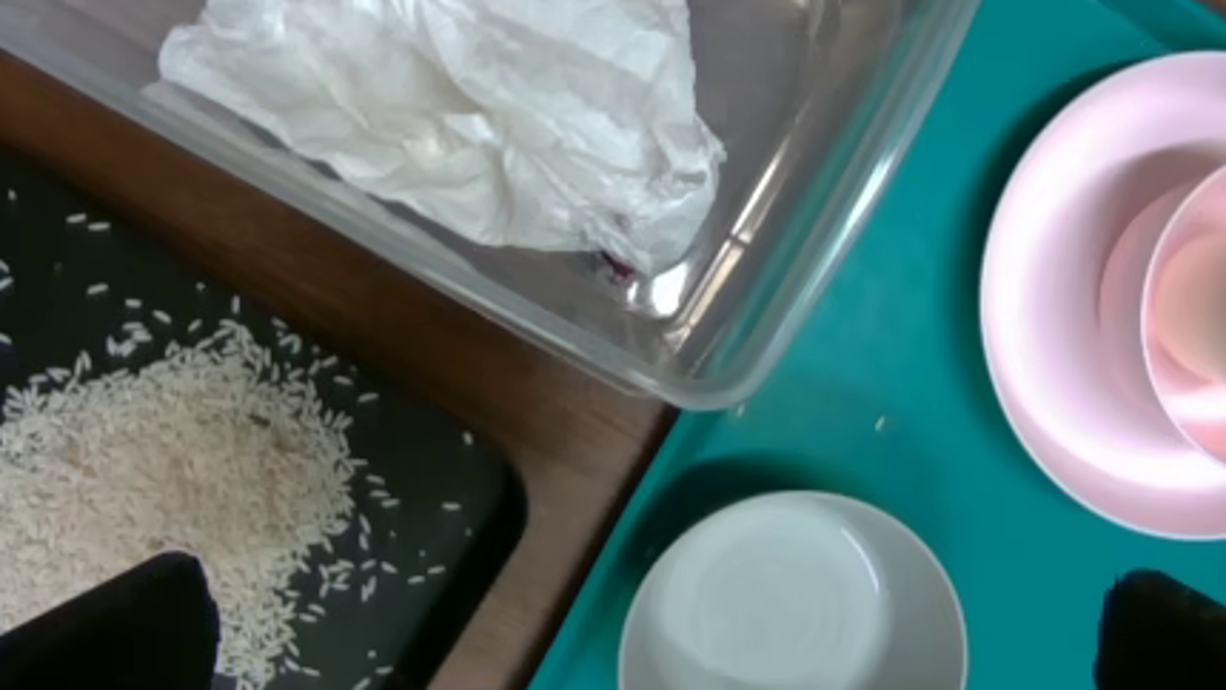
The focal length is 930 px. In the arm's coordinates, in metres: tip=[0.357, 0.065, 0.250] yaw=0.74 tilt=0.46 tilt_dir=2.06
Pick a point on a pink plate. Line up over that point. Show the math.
Pink plate: pixel (1201, 106)
Going straight down, the gripper lands at: (575, 360)
Offset right in the picture: about 0.243 m
Offset up in the picture: about 0.102 m
Picture right, in the arm's axes = (cos(yaw), sin(yaw)) = (cos(0.74), sin(0.74)) = (0.738, 0.674)
Picture up, in the arm's axes = (-sin(yaw), cos(yaw)) = (-0.674, 0.738)
Move = offset right * picture right + offset up * picture up = 0.243 * (0.738, 0.674) + 0.102 * (-0.674, 0.738) = (0.111, 0.239) m
Goal = tip + move = (0.357, 0.065) + (0.111, 0.239) = (0.468, 0.304) m
Length of the move = sqrt(0.111^2 + 0.239^2) = 0.264 m
Already lined up (within 0.02 m)? 0.264 >= 0.02, so no
